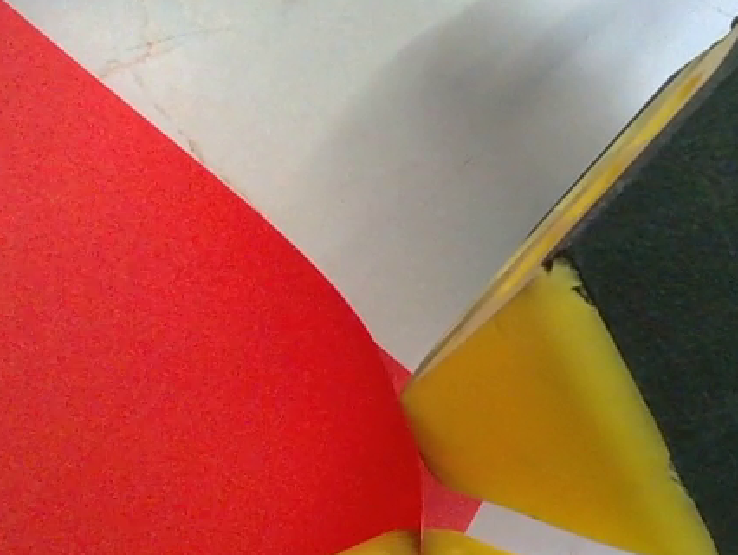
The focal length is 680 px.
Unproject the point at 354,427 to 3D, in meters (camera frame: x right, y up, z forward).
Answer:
(-0.003, -0.029, 0.130)

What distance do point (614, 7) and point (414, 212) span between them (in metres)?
0.09

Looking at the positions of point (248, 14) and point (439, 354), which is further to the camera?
point (248, 14)

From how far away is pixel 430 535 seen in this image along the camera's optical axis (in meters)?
0.09

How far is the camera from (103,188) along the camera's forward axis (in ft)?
0.39

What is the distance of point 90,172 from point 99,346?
29mm

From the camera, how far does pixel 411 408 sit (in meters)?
0.09

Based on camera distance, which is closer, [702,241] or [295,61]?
[702,241]

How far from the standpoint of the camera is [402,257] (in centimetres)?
14.1

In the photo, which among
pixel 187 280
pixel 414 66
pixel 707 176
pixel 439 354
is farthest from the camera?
pixel 414 66

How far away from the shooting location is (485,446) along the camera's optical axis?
8.1cm

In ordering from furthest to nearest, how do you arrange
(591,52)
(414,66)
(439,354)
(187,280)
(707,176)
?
1. (591,52)
2. (414,66)
3. (187,280)
4. (439,354)
5. (707,176)

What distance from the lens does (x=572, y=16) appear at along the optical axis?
0.567 feet

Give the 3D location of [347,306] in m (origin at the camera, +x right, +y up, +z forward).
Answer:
(-0.004, -0.006, 0.133)

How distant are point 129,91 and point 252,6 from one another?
0.03 m

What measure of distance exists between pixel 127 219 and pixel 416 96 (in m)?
0.07

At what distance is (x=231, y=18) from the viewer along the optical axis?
0.13 meters

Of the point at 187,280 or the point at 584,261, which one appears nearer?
the point at 584,261

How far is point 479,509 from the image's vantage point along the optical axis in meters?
0.14

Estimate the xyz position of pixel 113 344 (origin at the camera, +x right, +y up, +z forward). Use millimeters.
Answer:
(-42, -11, 115)

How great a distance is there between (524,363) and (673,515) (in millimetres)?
21

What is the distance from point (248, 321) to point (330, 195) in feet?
0.10

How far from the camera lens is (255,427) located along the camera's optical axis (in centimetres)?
12.3
